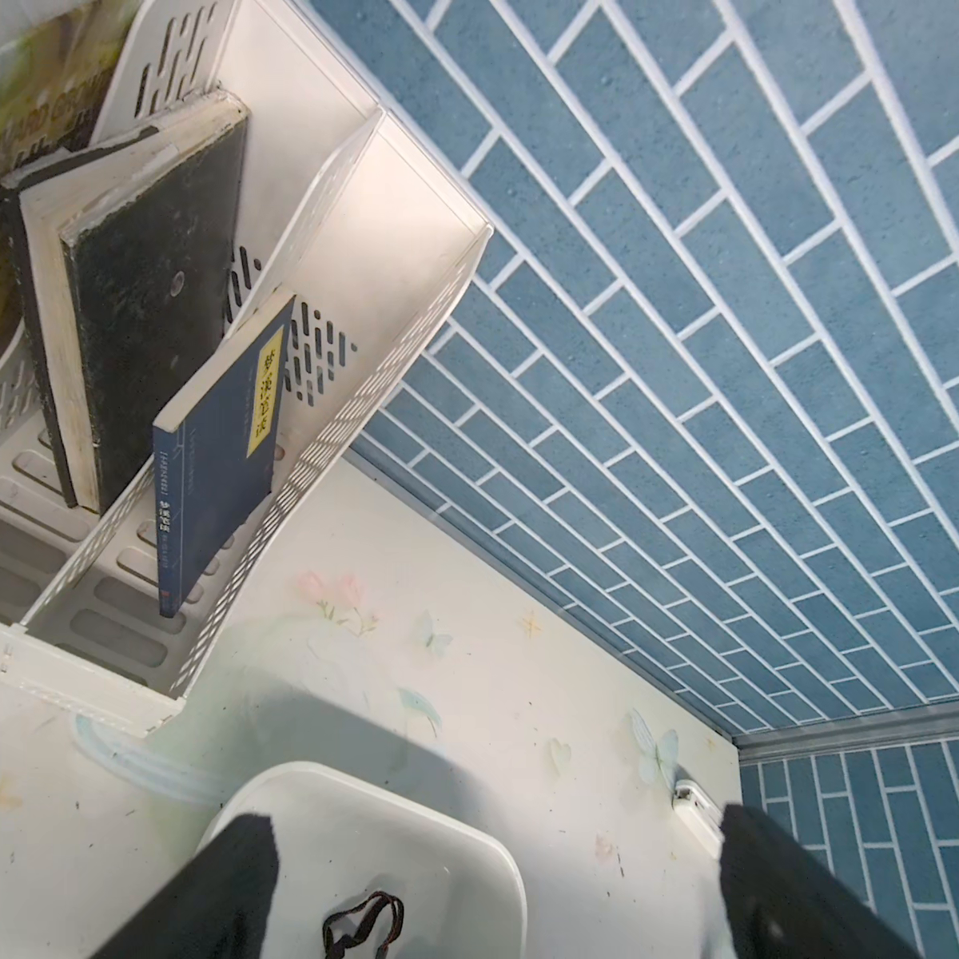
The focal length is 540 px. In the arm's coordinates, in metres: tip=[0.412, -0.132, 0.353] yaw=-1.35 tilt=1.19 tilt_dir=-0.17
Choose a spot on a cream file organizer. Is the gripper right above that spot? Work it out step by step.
Cream file organizer: pixel (328, 275)
Where the gripper would land: (87, 860)
Error right in the picture ~ 0.000 m
Error up in the picture ~ 0.323 m
Picture right, in the arm's axes = (cos(yaw), sin(yaw)) = (cos(-1.35), sin(-1.35)) = (0.219, -0.976)
Picture up, in the arm's axes = (-sin(yaw), cos(yaw)) = (0.976, 0.219)
Move = error right * picture right + error up * picture up = 0.000 * (0.219, -0.976) + 0.323 * (0.976, 0.219) = (0.315, 0.071) m
New position = tip + move = (0.412, -0.132) + (0.315, 0.071) = (0.727, -0.061) m
Distance to move = sqrt(0.315**2 + 0.071**2) = 0.323 m
Lined up (within 0.02 m)? 0.323 >= 0.02, so no
